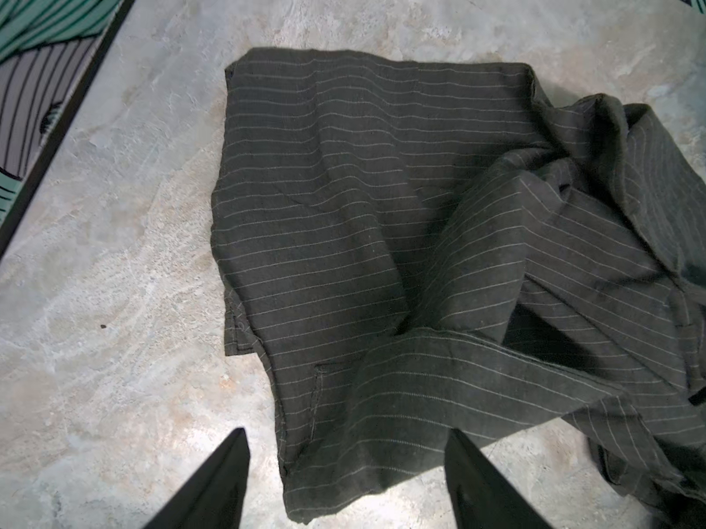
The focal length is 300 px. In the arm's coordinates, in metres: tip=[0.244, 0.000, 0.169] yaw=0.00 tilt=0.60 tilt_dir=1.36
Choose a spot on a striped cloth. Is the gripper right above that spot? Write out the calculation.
Striped cloth: at (480, 256)
Spot straight below the gripper: (317, 360)
Offset right in the picture ≈ 0.108 m
Offset up in the picture ≈ 0.072 m
Picture right, in the arm's axes = (cos(yaw), sin(yaw)) = (cos(0.00), sin(0.00)) = (1.000, 0.000)
Picture up, in the arm's axes = (-sin(yaw), cos(yaw)) = (0.000, 1.000)
Move = offset right × picture right + offset up × picture up = 0.108 × (1.000, 0.000) + 0.072 × (0.000, 1.000) = (0.108, 0.072) m
New position = tip + move = (0.244, 0.000) + (0.108, 0.072) = (0.352, 0.072) m
Length of the move = √(0.108² + 0.072²) = 0.130 m
Lined up (within 0.02 m)? 0.130 ≥ 0.02, so no
